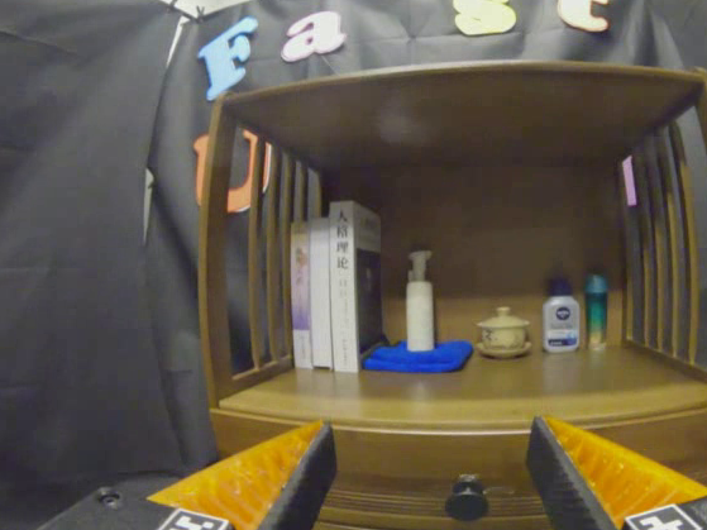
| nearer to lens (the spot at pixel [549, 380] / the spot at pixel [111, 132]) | the spot at pixel [549, 380] |
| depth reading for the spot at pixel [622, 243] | 58 centimetres |
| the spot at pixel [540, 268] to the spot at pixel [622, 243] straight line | 16 centimetres |
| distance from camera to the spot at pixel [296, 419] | 37 centimetres |
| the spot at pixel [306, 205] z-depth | 64 centimetres |
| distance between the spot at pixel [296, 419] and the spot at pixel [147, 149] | 109 centimetres |
